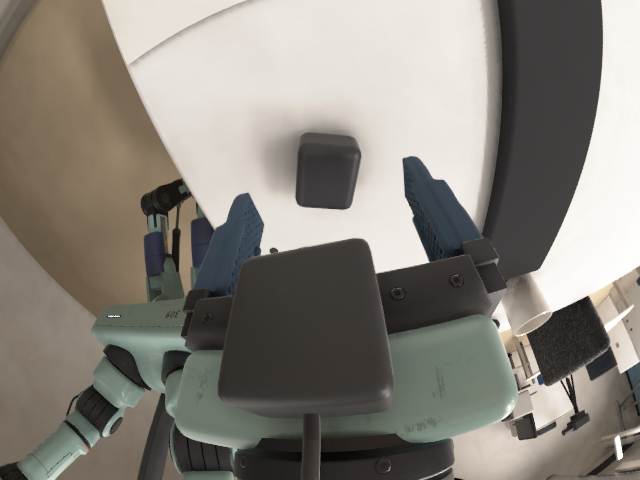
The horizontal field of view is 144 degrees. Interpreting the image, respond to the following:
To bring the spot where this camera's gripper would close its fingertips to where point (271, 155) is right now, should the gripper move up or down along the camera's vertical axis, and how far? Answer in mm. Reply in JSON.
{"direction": "up", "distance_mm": 47}

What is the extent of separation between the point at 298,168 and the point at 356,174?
0.046 meters

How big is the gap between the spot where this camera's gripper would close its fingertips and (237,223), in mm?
58

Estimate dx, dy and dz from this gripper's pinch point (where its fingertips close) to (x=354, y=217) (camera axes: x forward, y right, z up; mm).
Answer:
(116, 32, -5)

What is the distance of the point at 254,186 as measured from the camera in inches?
9.52

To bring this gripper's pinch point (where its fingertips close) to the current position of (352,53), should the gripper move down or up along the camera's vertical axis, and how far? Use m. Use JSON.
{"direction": "up", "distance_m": 0.113}

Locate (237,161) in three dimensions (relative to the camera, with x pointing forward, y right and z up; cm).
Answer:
(22.2, -7.7, 7.3)

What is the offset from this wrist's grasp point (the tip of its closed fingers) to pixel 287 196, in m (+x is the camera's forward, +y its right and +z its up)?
(0.096, -0.037, 0.014)

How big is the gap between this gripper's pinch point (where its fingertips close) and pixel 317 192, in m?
0.050

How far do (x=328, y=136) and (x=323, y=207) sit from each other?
2.36 inches

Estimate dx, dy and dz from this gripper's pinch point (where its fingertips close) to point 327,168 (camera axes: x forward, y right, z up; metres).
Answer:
(0.034, 0.001, 0.025)

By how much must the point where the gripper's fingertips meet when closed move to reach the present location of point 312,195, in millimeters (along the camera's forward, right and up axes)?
(51, -11, 7)

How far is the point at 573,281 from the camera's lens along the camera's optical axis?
1.342ft

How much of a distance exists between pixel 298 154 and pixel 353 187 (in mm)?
52

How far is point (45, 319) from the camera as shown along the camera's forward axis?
147.1 cm

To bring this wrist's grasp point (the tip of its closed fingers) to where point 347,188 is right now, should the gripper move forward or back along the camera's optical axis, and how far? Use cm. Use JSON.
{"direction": "forward", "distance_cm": 4.6}

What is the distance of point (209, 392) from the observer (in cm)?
5.7

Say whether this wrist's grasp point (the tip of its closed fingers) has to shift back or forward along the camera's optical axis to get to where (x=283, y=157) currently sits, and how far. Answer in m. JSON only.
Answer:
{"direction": "forward", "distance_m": 0.066}

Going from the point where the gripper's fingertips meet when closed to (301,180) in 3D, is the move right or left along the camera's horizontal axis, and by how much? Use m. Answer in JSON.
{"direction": "left", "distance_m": 0.020}

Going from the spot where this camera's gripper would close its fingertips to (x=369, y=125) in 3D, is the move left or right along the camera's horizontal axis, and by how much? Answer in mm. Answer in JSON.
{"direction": "right", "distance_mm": 37}
